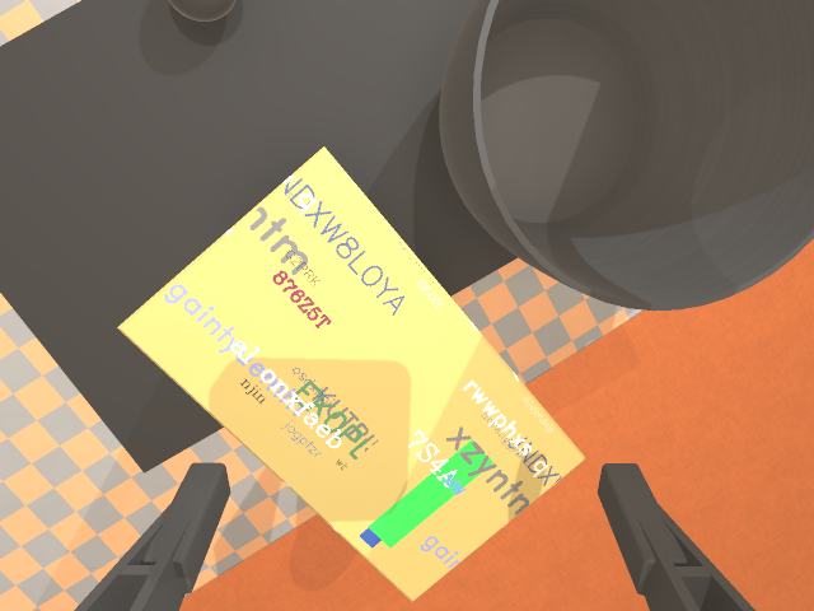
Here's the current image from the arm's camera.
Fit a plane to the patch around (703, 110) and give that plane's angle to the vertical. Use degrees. 10°
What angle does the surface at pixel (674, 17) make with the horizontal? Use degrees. 79°
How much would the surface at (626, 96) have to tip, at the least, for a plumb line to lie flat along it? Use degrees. 90°
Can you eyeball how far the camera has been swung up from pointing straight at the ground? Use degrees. 16°
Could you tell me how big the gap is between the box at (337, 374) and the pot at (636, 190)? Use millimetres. 36mm
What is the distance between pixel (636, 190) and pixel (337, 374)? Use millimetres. 277mm
